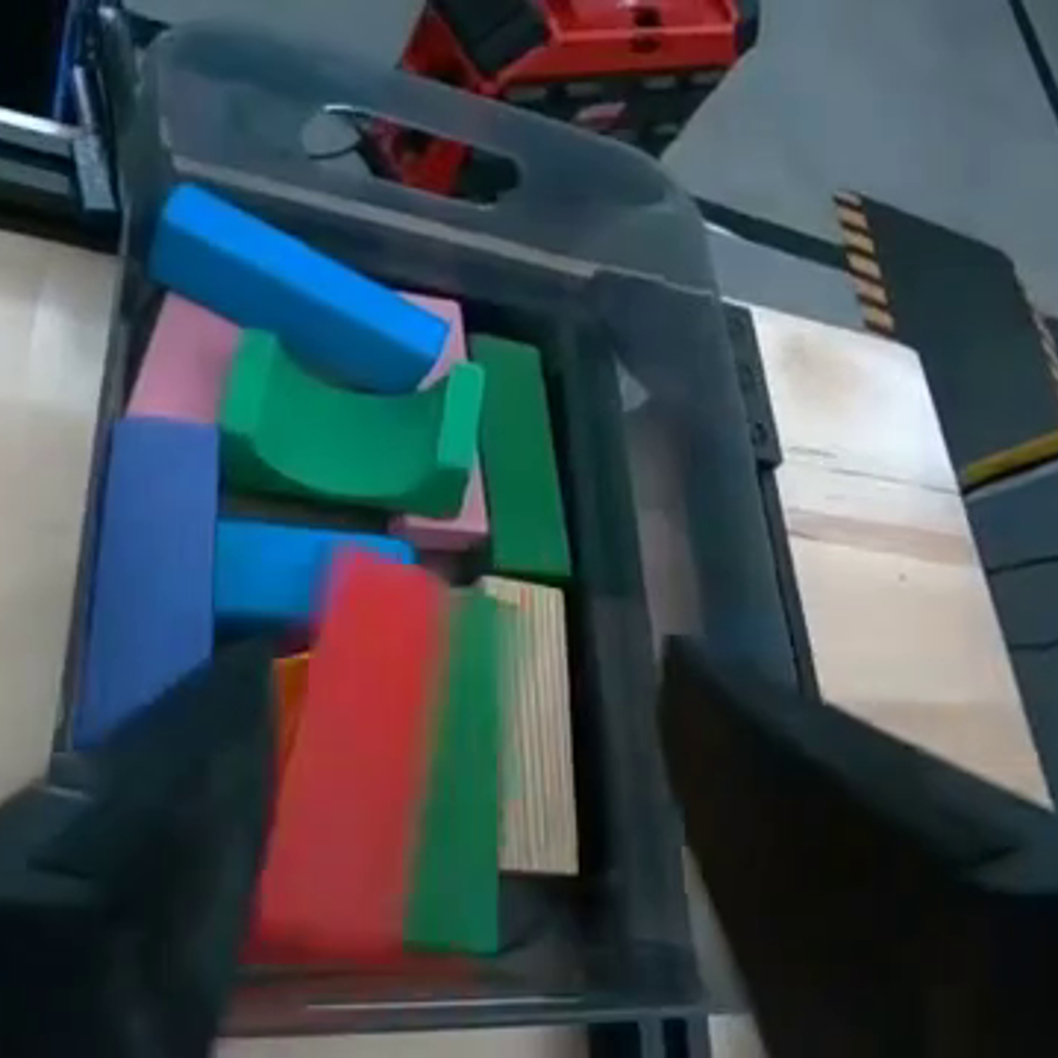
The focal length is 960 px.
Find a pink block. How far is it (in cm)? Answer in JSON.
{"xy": [189, 339], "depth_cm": 23.3}
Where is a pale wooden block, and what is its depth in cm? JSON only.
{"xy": [536, 768], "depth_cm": 23.4}
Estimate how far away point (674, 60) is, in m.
1.332
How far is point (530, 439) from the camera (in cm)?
26.9
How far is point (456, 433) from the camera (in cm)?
22.5
